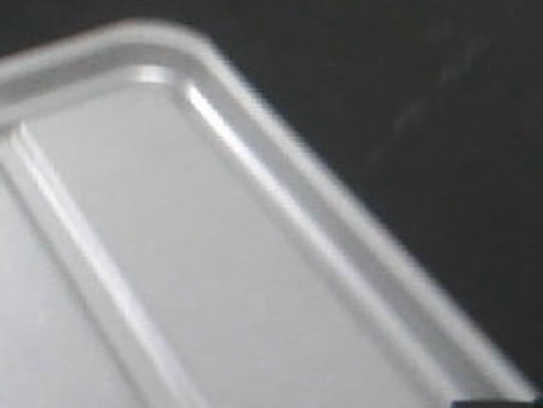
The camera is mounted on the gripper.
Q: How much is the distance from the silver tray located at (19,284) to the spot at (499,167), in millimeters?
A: 106 millimeters.
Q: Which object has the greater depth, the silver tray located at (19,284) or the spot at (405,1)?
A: The spot at (405,1).
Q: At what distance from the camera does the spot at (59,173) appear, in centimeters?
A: 20.2 centimeters.
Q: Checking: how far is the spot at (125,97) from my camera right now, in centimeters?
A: 22.1 centimeters.
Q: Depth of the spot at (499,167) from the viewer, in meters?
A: 0.223 meters.
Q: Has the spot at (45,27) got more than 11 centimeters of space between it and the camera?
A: Yes.
